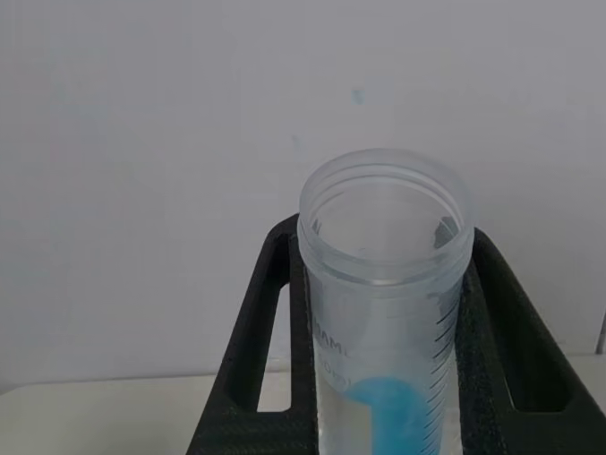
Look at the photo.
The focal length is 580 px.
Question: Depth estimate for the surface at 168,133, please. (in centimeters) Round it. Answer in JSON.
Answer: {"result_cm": 28}

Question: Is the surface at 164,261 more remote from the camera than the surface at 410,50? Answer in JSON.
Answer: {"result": true}

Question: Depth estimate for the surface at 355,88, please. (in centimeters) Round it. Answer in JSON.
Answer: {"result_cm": 26}

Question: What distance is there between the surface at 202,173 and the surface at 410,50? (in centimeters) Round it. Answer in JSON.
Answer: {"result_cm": 12}

